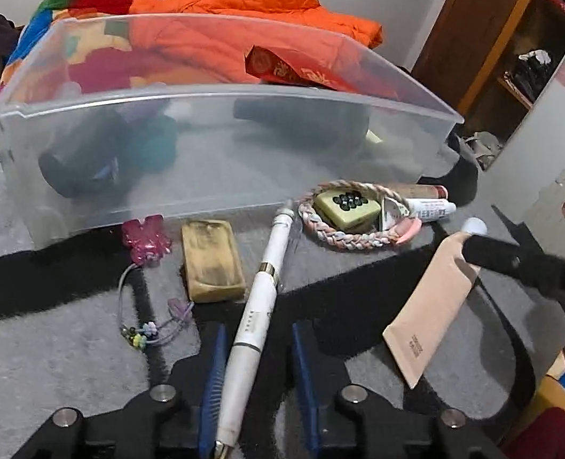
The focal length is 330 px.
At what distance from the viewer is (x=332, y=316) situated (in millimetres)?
146

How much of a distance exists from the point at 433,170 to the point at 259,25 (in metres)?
0.201

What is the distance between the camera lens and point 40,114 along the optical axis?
87 millimetres

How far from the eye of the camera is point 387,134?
17.5cm

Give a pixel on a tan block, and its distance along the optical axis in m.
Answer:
(213,267), 0.137 m

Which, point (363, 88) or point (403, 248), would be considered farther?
point (363, 88)

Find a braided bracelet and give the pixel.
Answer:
(356,242)

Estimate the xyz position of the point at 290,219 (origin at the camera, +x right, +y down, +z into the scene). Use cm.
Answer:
(0.4, -0.5, 17.5)

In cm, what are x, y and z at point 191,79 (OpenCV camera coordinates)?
(-7.6, -13.0, 25.5)

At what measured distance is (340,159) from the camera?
179 millimetres

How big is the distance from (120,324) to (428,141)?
0.666 feet

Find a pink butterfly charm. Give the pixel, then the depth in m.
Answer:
[147, 237], 0.145 m

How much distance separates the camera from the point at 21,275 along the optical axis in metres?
0.115

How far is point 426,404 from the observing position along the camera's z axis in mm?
124

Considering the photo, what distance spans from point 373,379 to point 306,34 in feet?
0.907

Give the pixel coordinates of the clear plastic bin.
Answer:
[218, 139]

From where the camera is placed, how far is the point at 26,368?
0.299 ft

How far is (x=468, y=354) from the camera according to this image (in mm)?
148

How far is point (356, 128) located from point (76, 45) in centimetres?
21.3

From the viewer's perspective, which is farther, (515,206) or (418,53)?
(418,53)

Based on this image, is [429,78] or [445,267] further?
[429,78]

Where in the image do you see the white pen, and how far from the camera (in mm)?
[255,326], 121 mm
